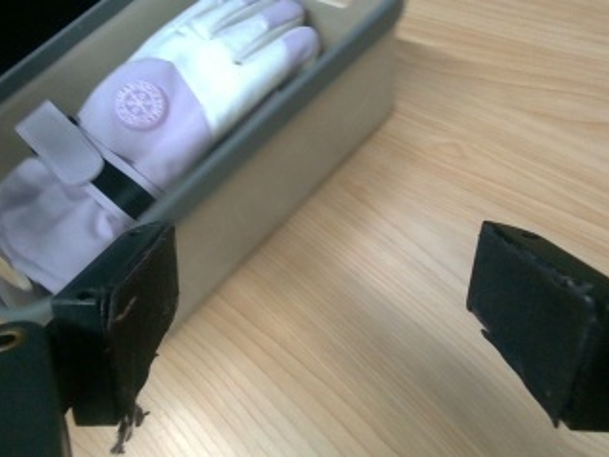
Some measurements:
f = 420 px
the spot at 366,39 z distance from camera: 20.7 cm.
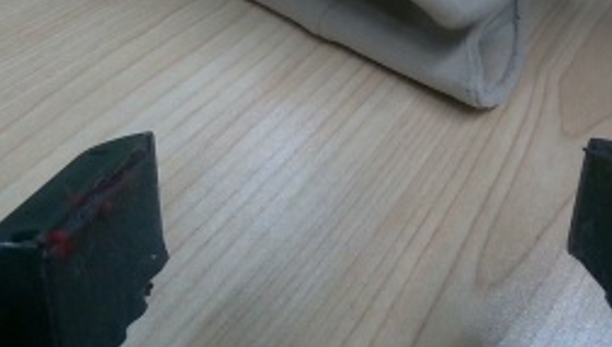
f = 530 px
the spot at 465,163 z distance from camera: 14.5 cm.
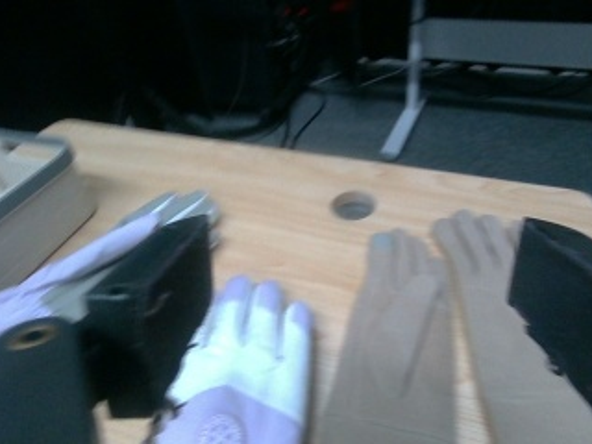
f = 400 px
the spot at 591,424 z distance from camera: 25.1 cm.
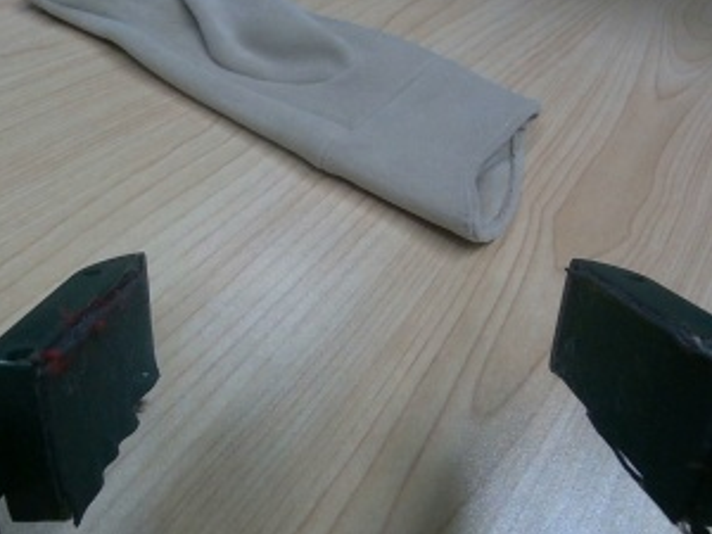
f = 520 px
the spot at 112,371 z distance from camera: 7.6 cm.
